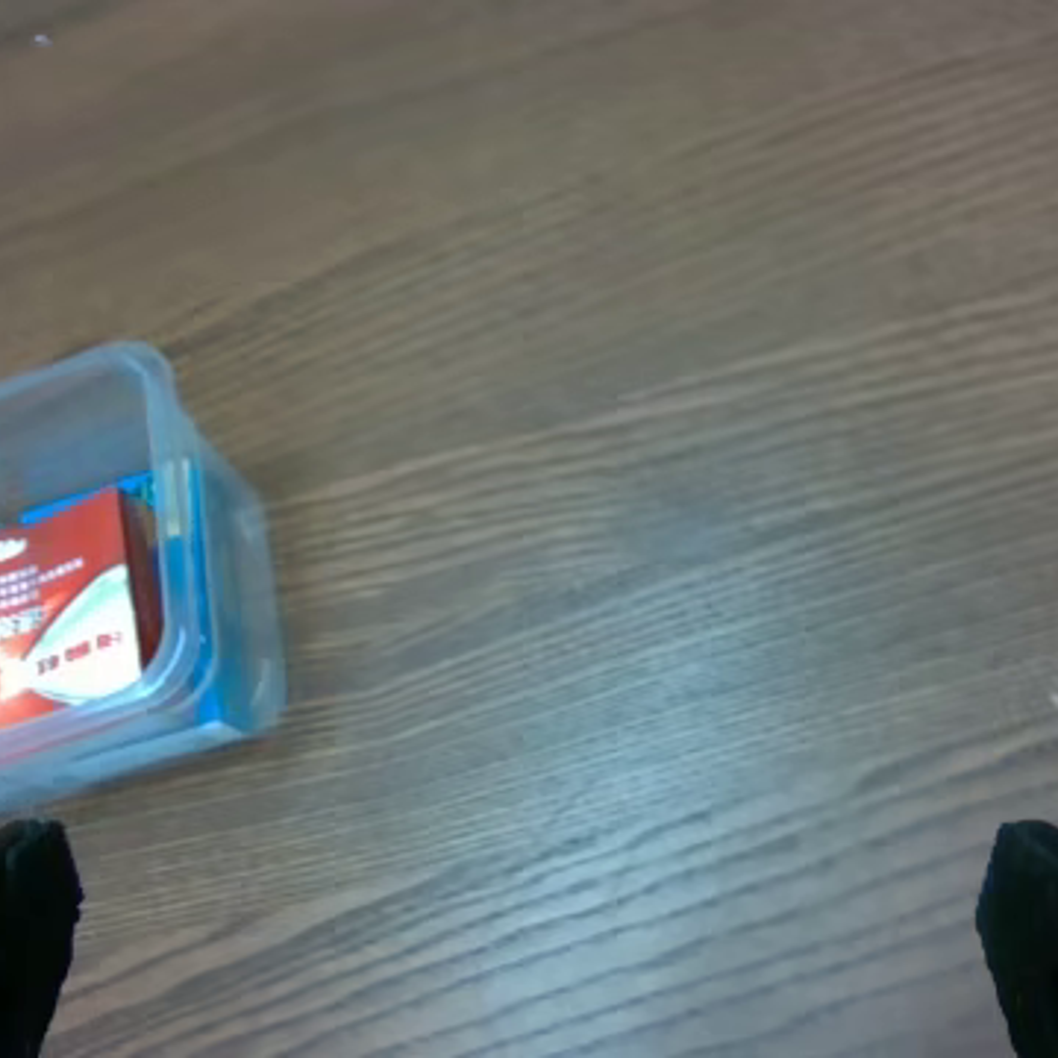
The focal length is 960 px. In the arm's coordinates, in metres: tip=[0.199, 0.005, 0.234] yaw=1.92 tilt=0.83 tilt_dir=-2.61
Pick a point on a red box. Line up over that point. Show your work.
Red box: pixel (57, 577)
Where the gripper would land: (659, 899)
Offset right in the picture ~ -0.206 m
Offset up in the picture ~ 0.106 m
Picture right, in the arm's axes = (cos(yaw), sin(yaw)) = (cos(1.92), sin(1.92)) = (-0.342, 0.940)
Picture up, in the arm's axes = (-sin(yaw), cos(yaw)) = (-0.940, -0.342)
Move = offset right * picture right + offset up * picture up = -0.206 * (-0.342, 0.940) + 0.106 * (-0.940, -0.342) = (-0.029, -0.230) m
New position = tip + move = (0.199, 0.005) + (-0.029, -0.230) = (0.170, -0.225) m
Length of the move = sqrt((-0.029)**2 + (-0.230)**2) = 0.232 m
Lined up already (within 0.02 m)? 0.232 >= 0.02, so no
